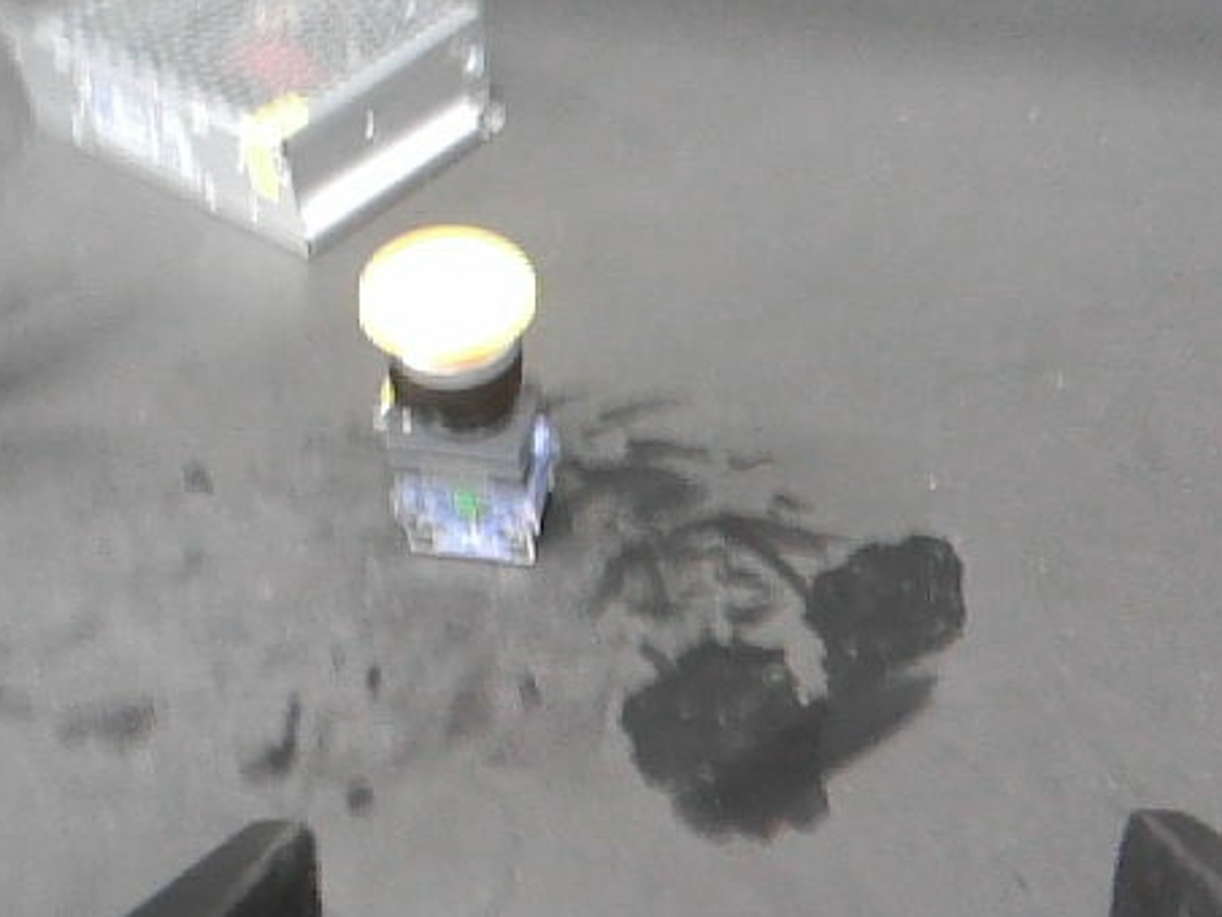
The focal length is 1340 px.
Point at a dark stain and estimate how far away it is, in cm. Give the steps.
Location: (114, 723)
Edge pixels: (60, 723), (155, 723)
Span in the image = 155 - 60 = 95 px
Actual span ≈ 2.1 cm
Distance from the camera = focal length × actual span / span in the image = 1340 × 2.1 / 95 = 29.6 cm
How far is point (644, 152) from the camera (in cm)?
46.7
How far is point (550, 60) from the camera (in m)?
0.504
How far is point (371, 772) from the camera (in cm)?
30.1
